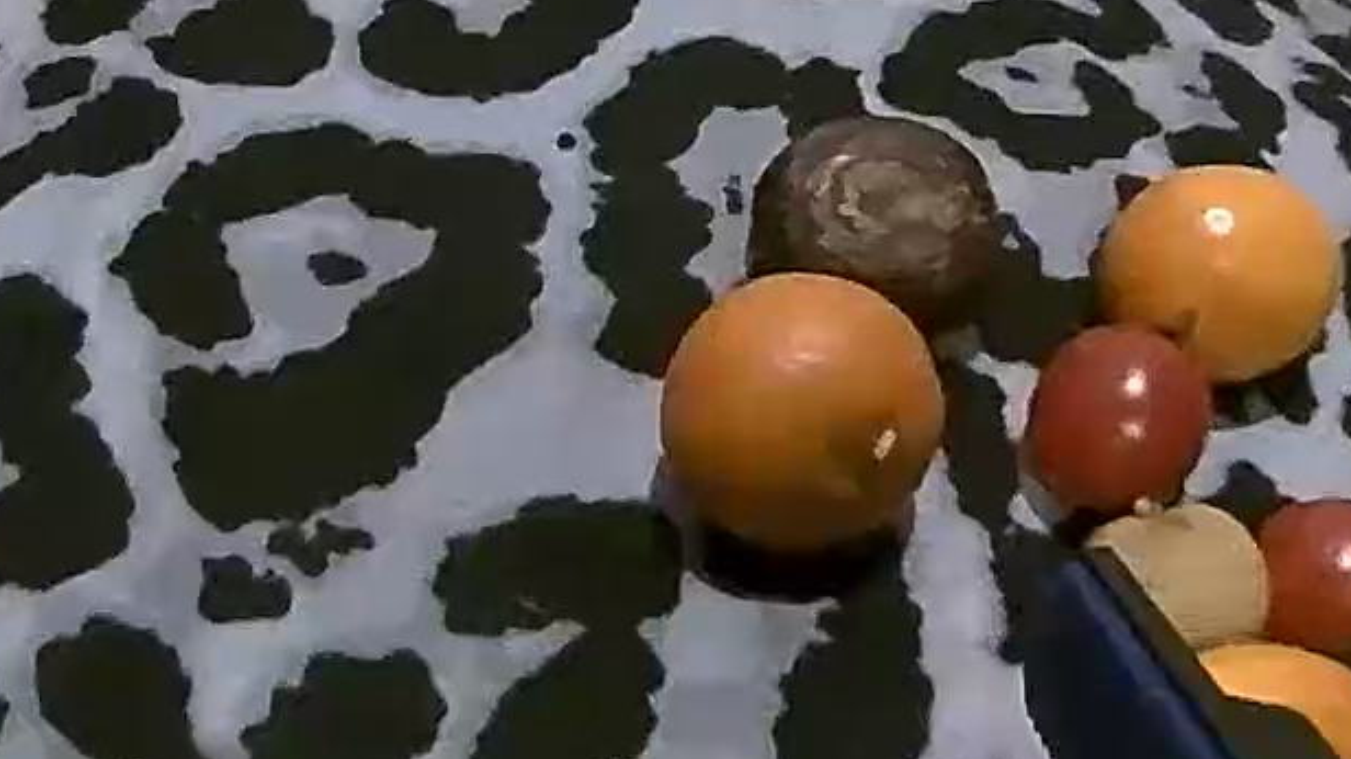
breadth of the orange at <797, 415> - 1.5 inches
the orange at <797, 415> observed depth - 6.7 inches
